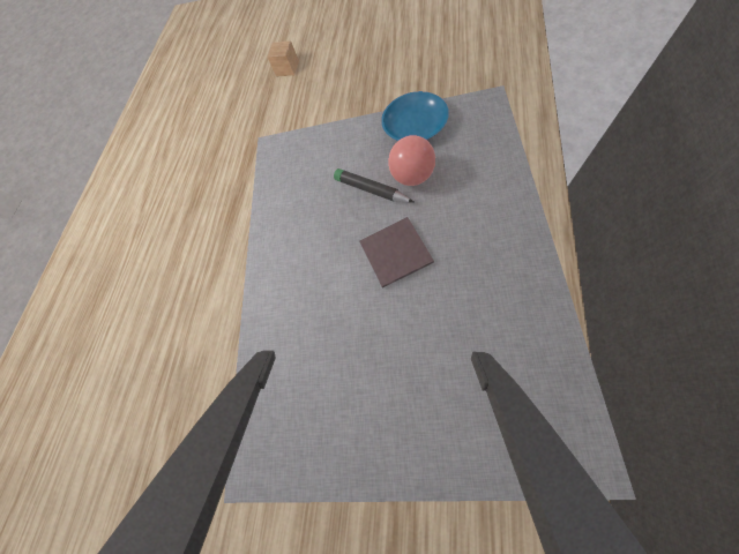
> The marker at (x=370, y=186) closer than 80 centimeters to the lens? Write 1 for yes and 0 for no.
1
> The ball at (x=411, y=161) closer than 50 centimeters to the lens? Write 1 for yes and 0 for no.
1
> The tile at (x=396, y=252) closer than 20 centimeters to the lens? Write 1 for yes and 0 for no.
0
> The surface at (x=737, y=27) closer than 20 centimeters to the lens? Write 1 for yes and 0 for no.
0
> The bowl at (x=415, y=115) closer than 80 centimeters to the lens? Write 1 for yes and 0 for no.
1
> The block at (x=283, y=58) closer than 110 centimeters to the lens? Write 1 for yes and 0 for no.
1
